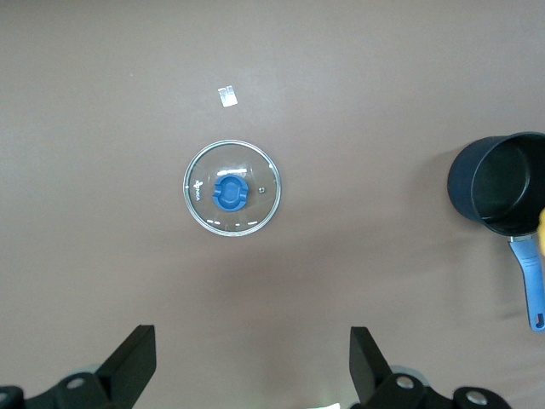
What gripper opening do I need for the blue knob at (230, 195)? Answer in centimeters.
5.3 cm
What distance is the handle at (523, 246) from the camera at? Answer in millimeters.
558 mm
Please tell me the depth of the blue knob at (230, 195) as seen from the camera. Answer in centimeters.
53.4 cm
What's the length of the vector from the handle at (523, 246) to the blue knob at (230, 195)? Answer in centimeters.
50.4 cm
